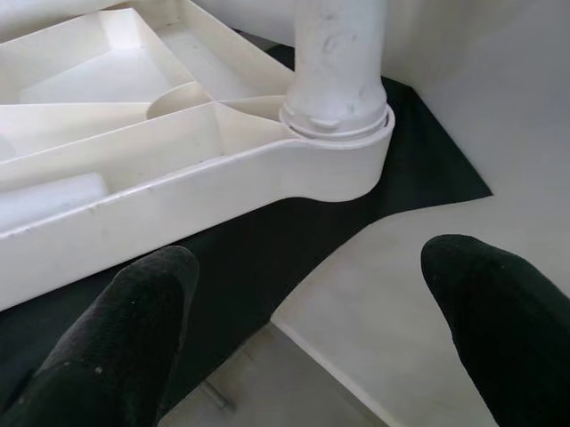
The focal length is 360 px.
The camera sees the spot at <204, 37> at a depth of three hundred ninety-eight millimetres.
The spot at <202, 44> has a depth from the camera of four hundred six millimetres.
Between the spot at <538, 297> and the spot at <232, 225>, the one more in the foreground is the spot at <538, 297>.
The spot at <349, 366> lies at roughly eight hundred forty millimetres from the camera.
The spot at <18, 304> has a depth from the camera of one hundred ninety-two millimetres.
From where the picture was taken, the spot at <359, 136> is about two hundred eight millimetres away.
